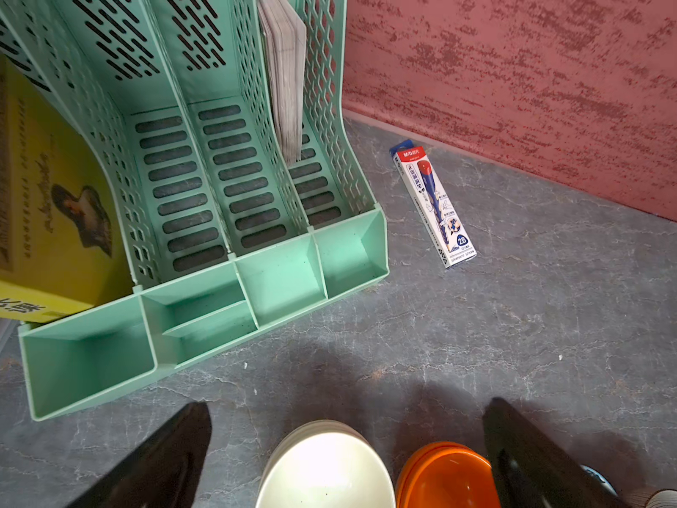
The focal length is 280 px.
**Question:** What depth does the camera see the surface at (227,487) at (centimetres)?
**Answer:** 29.2 cm

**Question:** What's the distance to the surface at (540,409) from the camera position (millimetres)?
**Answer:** 373 mm

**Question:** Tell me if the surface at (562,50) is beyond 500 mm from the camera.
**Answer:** no

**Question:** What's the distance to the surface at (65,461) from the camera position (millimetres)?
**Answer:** 278 mm

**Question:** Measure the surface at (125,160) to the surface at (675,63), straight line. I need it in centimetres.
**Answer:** 64.9 cm

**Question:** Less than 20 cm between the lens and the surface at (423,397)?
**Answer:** no

